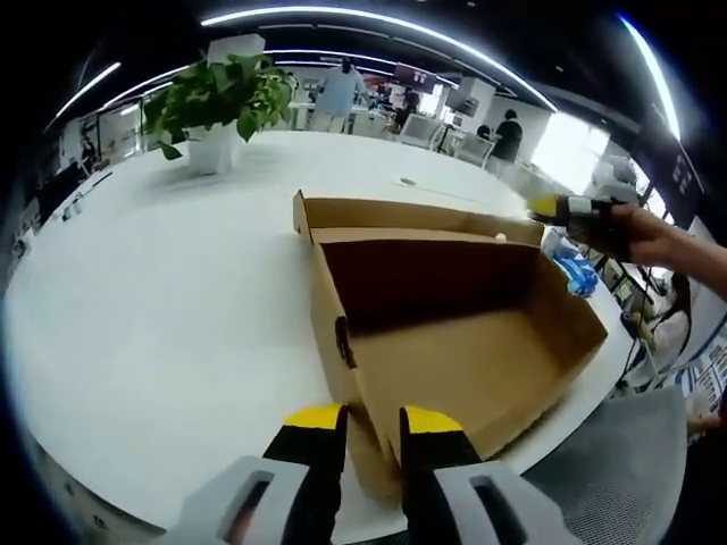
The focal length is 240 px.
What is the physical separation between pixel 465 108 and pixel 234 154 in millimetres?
3559

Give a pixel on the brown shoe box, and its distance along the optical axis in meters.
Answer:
(454,341), 0.217 meters

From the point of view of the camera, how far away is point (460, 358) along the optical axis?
205 mm

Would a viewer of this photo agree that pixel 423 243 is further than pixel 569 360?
No

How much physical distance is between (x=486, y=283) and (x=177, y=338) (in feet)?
1.06

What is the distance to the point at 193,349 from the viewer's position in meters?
0.17

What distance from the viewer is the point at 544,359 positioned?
22.3cm

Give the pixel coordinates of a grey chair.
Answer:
(613, 466)

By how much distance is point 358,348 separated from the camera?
0.19 metres

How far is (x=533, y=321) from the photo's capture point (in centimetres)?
26.0

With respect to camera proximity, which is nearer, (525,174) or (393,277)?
(393,277)

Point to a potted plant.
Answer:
(216,102)

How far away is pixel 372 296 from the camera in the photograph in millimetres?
198

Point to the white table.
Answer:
[148,307]

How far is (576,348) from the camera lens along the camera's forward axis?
0.21 m

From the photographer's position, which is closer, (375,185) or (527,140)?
(375,185)

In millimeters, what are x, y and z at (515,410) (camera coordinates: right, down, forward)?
(130, 105, 174)

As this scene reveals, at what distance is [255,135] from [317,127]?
6.475 ft

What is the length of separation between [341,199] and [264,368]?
206 mm

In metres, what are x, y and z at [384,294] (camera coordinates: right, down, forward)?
(0.009, -0.001, 0.201)

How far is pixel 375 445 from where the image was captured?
0.09m
